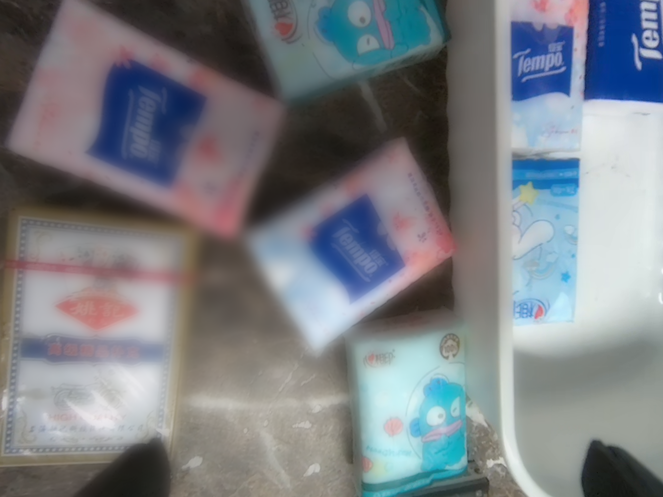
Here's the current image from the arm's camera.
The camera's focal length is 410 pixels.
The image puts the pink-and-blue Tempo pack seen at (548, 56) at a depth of 17.2 cm.
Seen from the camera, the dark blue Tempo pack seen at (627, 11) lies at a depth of 18.2 cm.
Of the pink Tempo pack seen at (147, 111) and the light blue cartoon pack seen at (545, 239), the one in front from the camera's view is the pink Tempo pack.
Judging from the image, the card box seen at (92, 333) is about 8.7 cm long.
